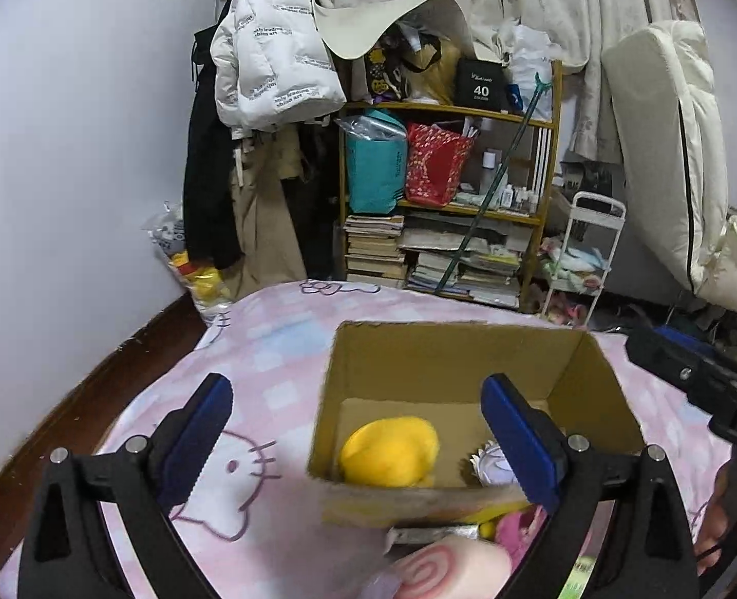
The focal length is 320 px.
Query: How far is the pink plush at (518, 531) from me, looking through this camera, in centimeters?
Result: The depth is 16.3 centimeters.
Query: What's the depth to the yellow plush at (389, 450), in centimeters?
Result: 22.2 centimeters or so.
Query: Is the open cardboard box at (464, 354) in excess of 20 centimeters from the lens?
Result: yes
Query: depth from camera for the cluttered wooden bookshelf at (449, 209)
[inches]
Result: Somewhere near 38.2 inches.
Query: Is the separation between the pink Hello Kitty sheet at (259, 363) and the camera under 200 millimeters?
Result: no
